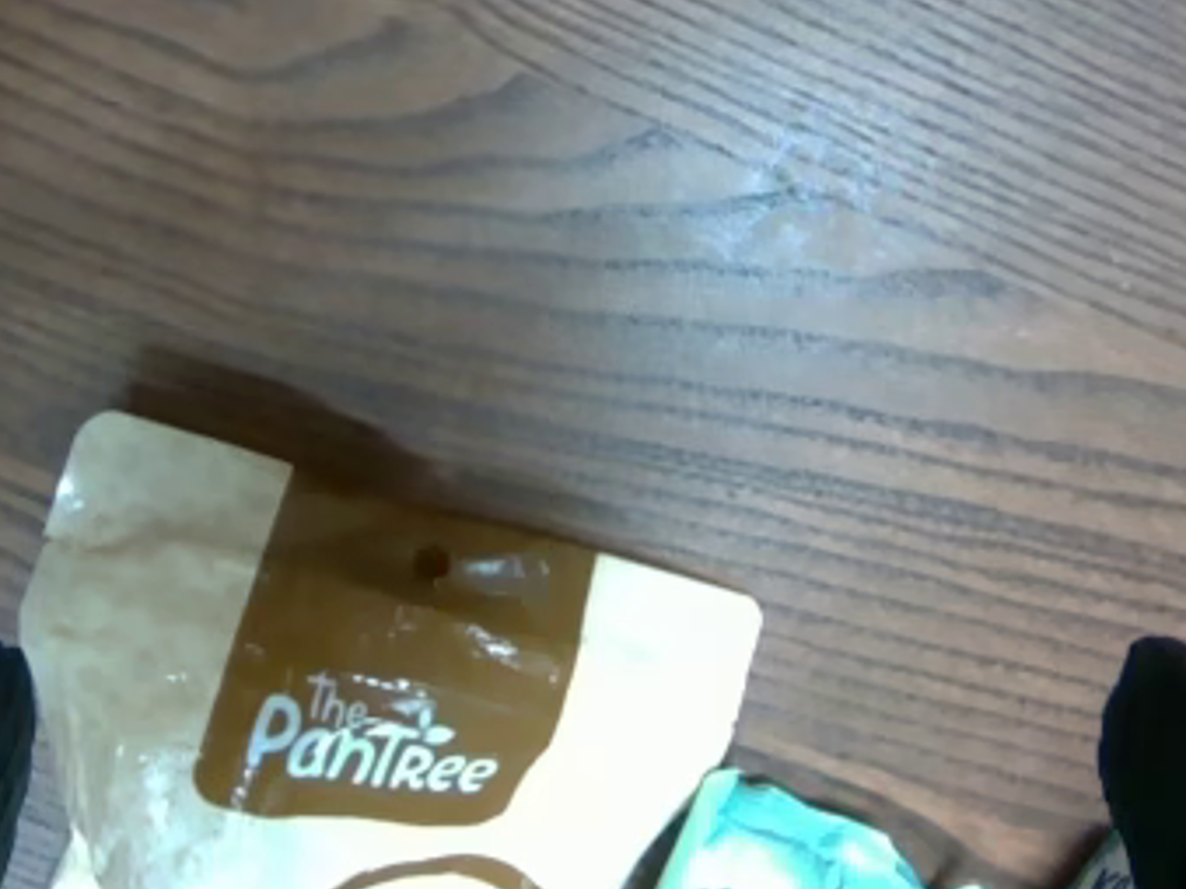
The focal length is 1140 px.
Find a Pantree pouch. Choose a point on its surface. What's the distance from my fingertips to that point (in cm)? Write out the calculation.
Where the fingertips would meet: at (543, 687), depth ≈ 9.5 cm
Pantree pouch: at (390, 701), depth ≈ 22.8 cm
Forward = object depth − fingertip depth = 22.8 − 9.5 = 13.3 cm
Right of the fingertips ≈ -3.2 cm
Down from the fingertips ≈ 5.0 cm
Straight-line distance = √(forward² + right² + down²) = √(13.3² + (-3.2)² + 5.0²) = 14.6 cm
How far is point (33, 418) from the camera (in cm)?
25.0
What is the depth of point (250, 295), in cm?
25.0
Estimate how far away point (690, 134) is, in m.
0.25
